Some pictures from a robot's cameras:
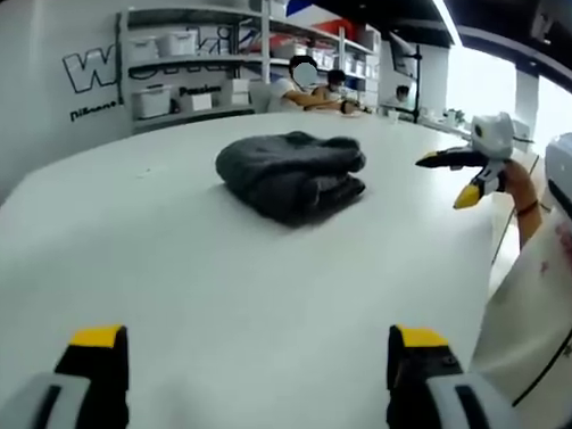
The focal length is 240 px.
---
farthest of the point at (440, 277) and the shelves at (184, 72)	The shelves at (184, 72).
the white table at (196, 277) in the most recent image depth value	21.3 cm.
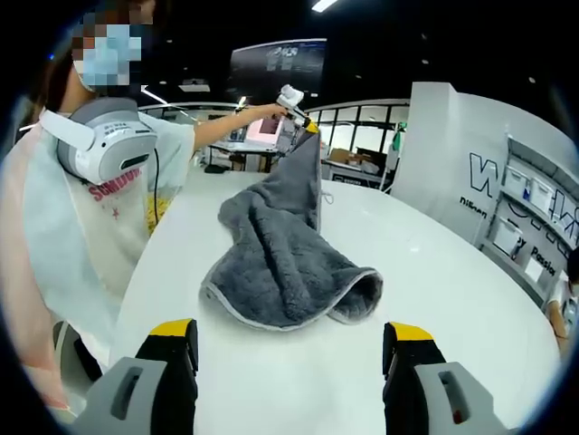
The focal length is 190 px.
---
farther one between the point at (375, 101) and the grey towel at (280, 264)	The point at (375, 101).
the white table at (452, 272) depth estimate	35.0 cm.
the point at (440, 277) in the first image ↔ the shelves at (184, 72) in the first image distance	278.9 cm.
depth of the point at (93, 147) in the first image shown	168.1 cm.
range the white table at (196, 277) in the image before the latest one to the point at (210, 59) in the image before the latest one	237.4 cm.
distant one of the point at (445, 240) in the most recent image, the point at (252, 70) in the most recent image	The point at (252, 70) in the most recent image.
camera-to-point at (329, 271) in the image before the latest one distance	23.2 cm.
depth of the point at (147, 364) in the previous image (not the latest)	12.7 cm.
